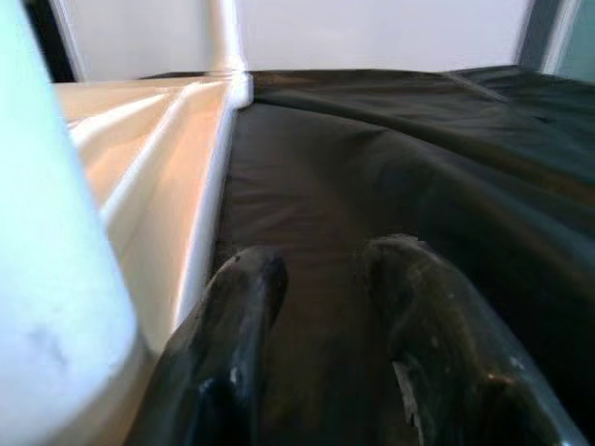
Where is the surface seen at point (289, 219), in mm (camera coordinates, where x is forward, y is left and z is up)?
(228, 5, 2)

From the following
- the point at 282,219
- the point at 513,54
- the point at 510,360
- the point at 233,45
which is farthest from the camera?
the point at 513,54

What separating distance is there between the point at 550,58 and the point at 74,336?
867mm

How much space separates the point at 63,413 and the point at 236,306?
0.034 metres

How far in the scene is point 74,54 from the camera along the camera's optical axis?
1.968 feet

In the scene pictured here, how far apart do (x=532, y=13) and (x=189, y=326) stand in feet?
2.718

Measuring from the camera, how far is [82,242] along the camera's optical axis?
0.230ft

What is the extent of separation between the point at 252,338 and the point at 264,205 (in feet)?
0.596

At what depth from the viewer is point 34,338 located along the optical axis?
62 millimetres

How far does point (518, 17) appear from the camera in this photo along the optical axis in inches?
26.35

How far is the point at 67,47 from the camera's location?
0.597 m

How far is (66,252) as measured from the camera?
0.067 metres

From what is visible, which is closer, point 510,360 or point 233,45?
point 510,360

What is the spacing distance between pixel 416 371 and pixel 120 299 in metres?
0.057

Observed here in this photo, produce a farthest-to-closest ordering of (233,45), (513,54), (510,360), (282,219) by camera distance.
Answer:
(513,54)
(233,45)
(282,219)
(510,360)

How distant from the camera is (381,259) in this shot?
89mm

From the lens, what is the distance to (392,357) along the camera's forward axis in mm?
84

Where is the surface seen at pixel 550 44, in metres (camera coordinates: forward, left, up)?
(0.694, -0.453, 0.318)

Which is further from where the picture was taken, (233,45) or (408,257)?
(233,45)

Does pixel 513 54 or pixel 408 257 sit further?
pixel 513 54

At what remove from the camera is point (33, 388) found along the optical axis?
0.202 feet

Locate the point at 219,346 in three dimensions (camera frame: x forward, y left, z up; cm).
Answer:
(6.3, 1.3, -2.0)
